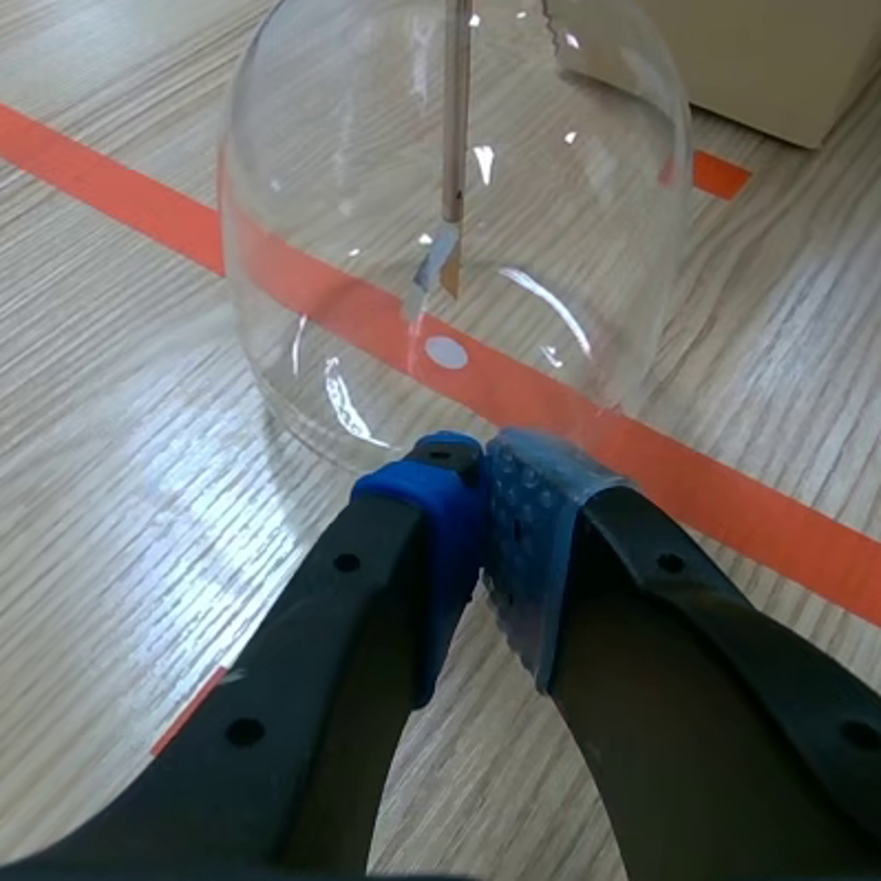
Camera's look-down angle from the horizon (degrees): 52
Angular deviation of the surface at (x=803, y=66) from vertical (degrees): 0
